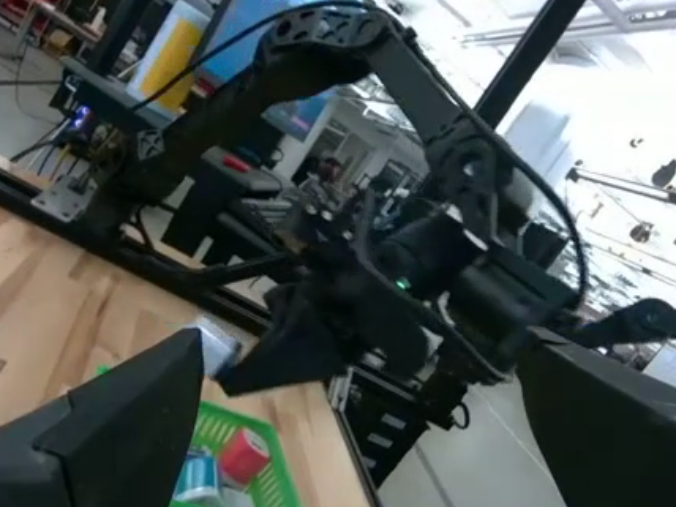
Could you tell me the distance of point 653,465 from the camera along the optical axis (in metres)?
0.071

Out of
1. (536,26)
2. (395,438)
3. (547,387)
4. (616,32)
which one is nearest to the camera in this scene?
(547,387)

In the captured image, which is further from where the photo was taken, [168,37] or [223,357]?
[168,37]

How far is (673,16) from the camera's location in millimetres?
3146

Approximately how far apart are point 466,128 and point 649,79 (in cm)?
452.3

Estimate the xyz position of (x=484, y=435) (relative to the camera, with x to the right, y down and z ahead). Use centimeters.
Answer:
(107.1, 133.9, 378.8)

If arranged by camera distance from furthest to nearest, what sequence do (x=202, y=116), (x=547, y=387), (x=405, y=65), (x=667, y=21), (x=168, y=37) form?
(x=667, y=21), (x=168, y=37), (x=202, y=116), (x=405, y=65), (x=547, y=387)

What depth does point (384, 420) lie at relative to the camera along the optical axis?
826 mm

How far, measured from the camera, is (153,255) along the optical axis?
0.692m

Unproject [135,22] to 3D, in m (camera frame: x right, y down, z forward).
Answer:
(-0.423, -0.480, 1.046)

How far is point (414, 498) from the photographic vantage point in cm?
236.2

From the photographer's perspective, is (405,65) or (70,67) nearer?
(405,65)

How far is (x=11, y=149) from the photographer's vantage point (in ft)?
9.868

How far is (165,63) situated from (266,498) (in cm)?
87.1

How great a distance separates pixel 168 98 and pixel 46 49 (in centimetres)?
475.0

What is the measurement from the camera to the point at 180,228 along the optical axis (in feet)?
3.247

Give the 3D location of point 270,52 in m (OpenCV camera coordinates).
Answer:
(-0.068, -0.201, 0.513)

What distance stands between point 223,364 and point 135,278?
376 millimetres

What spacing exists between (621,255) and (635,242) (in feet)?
0.516

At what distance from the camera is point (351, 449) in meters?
0.601

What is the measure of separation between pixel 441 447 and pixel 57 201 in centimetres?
294.2

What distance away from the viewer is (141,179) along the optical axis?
0.619 metres

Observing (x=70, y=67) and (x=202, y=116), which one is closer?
(x=202, y=116)
